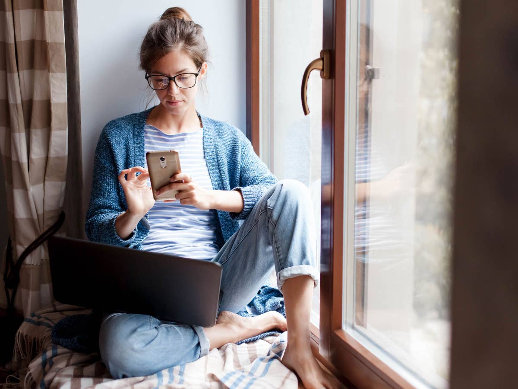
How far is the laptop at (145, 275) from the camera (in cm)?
109.0
